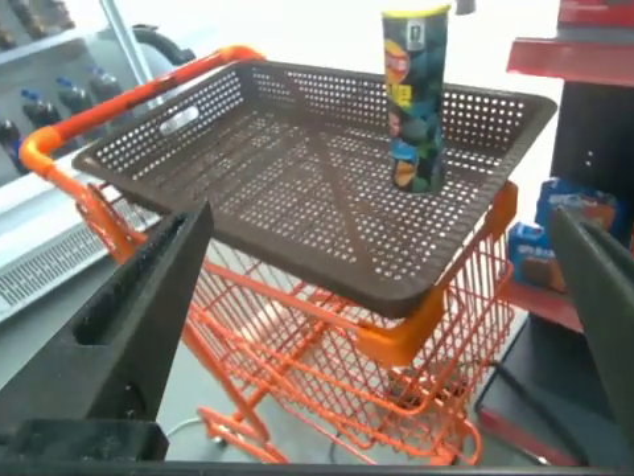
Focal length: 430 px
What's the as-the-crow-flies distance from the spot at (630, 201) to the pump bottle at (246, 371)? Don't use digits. not in the image
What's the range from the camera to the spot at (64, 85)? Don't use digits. one hundred forty-six centimetres
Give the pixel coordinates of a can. (415, 98)
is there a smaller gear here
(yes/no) no
